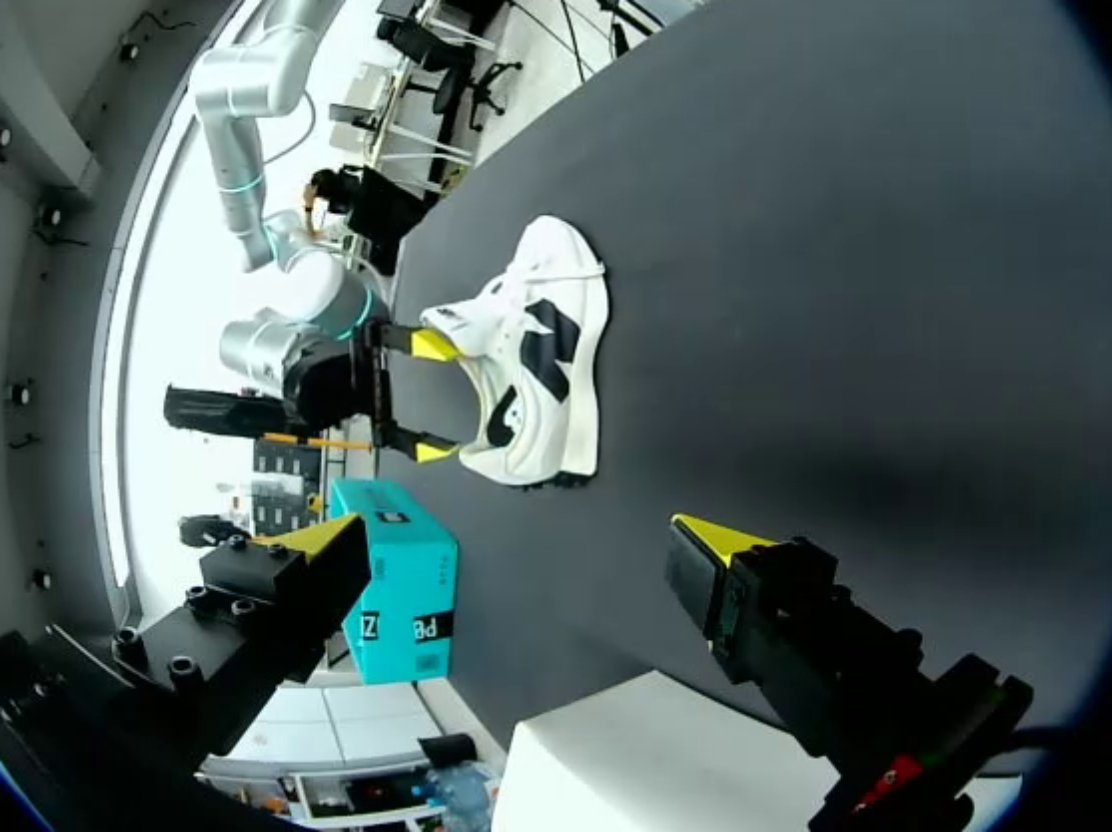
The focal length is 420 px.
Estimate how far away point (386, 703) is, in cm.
241.1
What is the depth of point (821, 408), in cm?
22.1
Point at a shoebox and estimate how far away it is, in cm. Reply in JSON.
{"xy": [396, 627], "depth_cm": 55.9}
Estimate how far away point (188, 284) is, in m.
2.56
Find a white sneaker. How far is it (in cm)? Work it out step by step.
Position in the image: (530, 334)
Edges: (507, 267), (545, 481)
Apparent span = √((545 − 507)² + (481 − 267)²) = 217 px
Physical span ≈ 21.5 cm
Depth = focal length × physical span ÷ apparent span = 420 × 21.5 ÷ 217 = 41.6 cm
